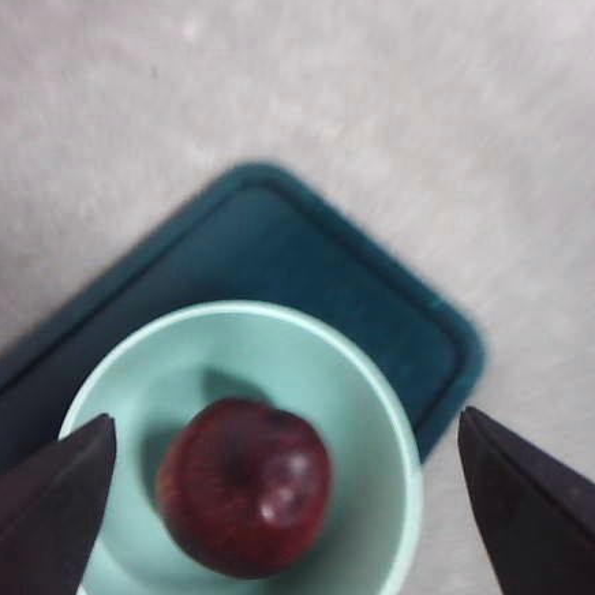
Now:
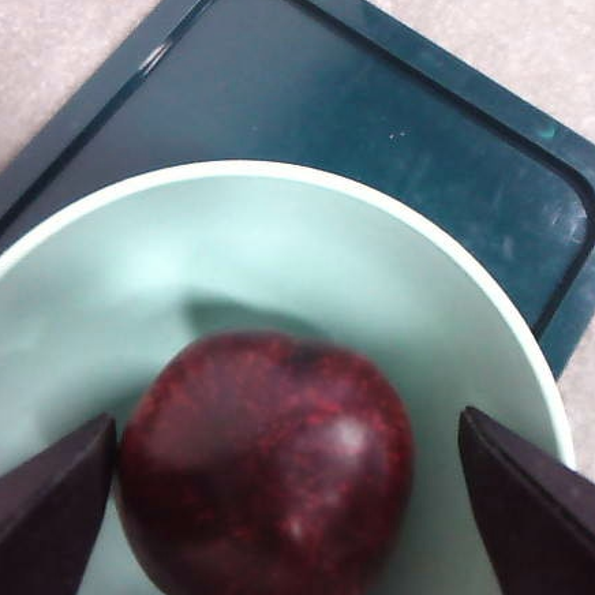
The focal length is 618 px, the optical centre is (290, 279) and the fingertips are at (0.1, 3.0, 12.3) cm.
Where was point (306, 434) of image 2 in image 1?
[275, 456]
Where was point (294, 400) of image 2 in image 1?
[270, 438]
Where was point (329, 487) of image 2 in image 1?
[286, 485]
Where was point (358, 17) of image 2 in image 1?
[326, 214]
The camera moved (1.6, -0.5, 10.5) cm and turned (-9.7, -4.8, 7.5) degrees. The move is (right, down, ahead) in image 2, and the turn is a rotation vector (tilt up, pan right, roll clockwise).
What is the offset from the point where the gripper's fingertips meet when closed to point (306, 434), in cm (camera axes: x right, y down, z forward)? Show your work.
Same point in image 1: (275, 456)
Lens distortion: small
Without the rotation = (275, 456) rotated by (9.7, 4.8, -7.5) degrees = (342, 345)
Parallax in y = 345 - 434 = -89 px
Pixels from centre = 345 - 279 = 66 px
Depth = (focal length * move down - pixels from centre * move ahead) / parallax = (618 * (-0.5) - 66 * 10.5) / (-89) = (-309 - 693) / (-89) = -1002 / (-89) = 11.3 cm
Right of the camera = (x - centre x) * depth / focal length = (306 - 290) * 11.3 / 618 = 0.3 cm
Down from the camera = (y - centre y) * depth / focal length = (434 - 279) * 11.3 / 618 = 2.8 cm
From the fingertips = (right, down, depth) - fingertips = (0.3, 2.8, 11.3) - (0.1, 3.0, 12.3) = (0.2, -0.2, -1.0) cm
Would closing now pinch that exact spot? yes
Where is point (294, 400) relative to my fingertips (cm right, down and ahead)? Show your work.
Same point in image 1: (270, 438)
Lens distortion: small
Without the rotation = (270, 438) rotated by (9.7, 4.8, -7.5) degrees = (335, 328)
Parallax in y = 328 - 400 = -72 px
Pixels from centre = 328 - 279 = 49 px
Depth = (focal length * move down - pixels from centre * move ahead) / parallax = (618 * (-0.5) - 49 * 10.5) / (-72) = (-309 - 514.5) / (-72) = -823.5 / (-72) = 11.4 cm
Right of the camera = (x - centre x) * depth / focal length = (294 - 290) * 11.4 / 618 = 0.1 cm
Down from the camera = (y - centre y) * depth / focal length = (400 - 279) * 11.4 / 618 = 2.2 cm
From the fingertips = (right, down, depth) - fingertips = (0.1, 2.2, 11.4) - (0.1, 3.0, 12.3) = (0.0, -0.8, -0.9) cm
Would closing now pinch that exact spot? maybe
